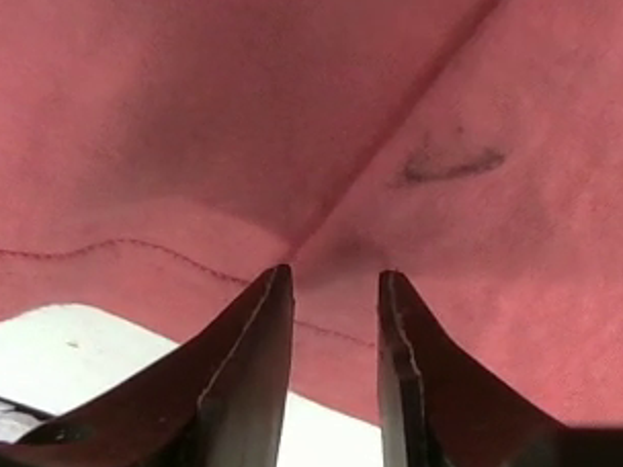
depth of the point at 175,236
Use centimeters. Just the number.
16.7
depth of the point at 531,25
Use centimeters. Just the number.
11.8
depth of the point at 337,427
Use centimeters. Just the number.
20.5
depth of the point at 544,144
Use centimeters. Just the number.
13.3
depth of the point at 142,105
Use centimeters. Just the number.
14.4
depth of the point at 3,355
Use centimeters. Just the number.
21.1
